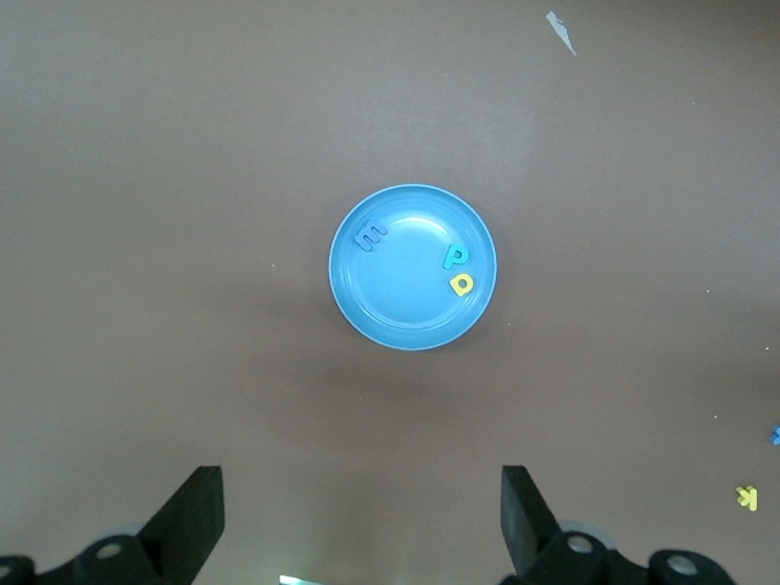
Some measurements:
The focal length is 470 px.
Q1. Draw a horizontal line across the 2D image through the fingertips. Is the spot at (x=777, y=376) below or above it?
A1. The spot at (x=777, y=376) appears above the fingertips in the 2D image.

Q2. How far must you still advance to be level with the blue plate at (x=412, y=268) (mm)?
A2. 418 mm forward.

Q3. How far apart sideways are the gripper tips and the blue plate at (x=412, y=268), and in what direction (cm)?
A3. Just about 3.2 cm right.

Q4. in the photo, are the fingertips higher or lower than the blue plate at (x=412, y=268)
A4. In the photo, the fingertips appear lower than the blue plate at (x=412, y=268).

